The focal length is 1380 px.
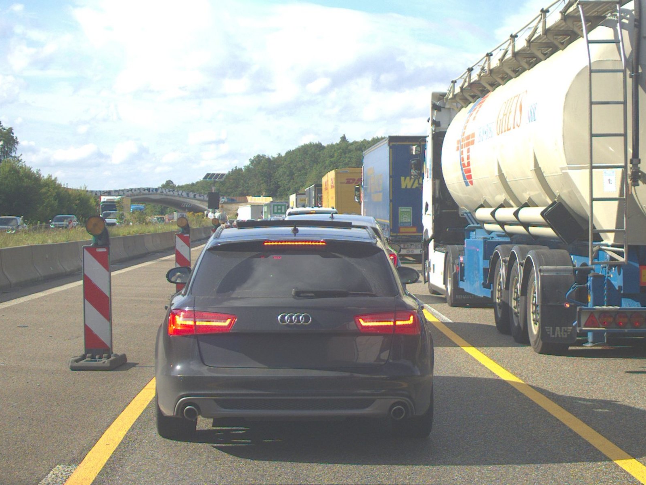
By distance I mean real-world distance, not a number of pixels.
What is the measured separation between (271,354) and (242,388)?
28 centimetres

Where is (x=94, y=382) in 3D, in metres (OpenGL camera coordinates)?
(-2.10, -1.28, -12.73)

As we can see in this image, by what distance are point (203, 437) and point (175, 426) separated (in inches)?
7.7

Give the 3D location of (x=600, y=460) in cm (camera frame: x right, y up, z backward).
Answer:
(175, -137, -874)

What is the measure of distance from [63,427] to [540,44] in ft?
26.4

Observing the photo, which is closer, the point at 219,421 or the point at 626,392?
the point at 219,421

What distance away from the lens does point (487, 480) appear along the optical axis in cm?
817

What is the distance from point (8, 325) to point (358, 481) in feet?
39.2

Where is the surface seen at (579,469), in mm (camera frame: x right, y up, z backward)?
(1560, -1369, -8413)

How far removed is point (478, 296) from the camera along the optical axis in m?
22.9

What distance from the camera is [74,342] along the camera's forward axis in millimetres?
16675

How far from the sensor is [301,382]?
8.38 meters

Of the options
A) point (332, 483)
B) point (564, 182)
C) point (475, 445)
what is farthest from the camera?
point (564, 182)

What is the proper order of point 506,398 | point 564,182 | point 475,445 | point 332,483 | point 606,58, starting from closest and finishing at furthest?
point 332,483 < point 475,445 < point 506,398 < point 606,58 < point 564,182

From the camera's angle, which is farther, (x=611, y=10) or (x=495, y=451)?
(x=611, y=10)

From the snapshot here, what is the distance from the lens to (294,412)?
27.8ft

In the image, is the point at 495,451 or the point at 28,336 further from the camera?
the point at 28,336

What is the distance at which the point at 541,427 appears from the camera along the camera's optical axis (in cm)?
1019

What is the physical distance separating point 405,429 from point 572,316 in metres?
6.28

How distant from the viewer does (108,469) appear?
8358 millimetres

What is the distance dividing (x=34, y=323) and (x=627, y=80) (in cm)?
985

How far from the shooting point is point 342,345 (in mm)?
8327

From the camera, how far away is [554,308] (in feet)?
48.5
